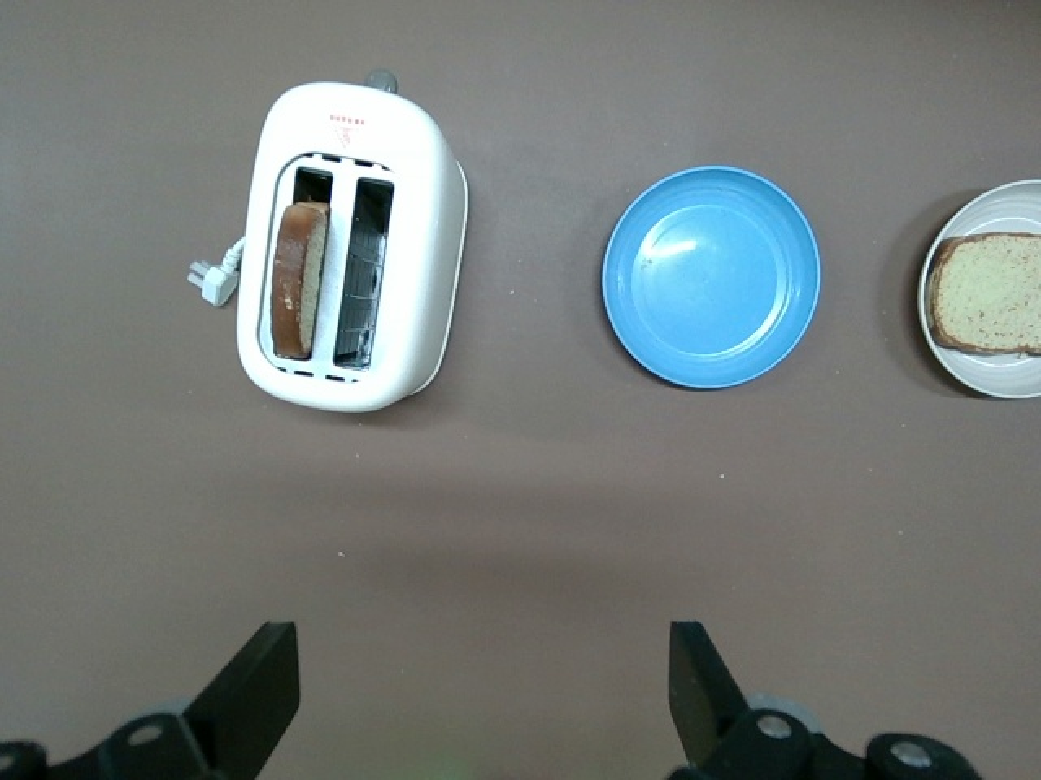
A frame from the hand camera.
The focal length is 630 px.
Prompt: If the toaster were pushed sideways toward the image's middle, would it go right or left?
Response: right

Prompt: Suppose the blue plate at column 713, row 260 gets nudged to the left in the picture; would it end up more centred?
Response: yes

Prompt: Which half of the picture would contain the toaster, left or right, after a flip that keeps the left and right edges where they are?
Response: left

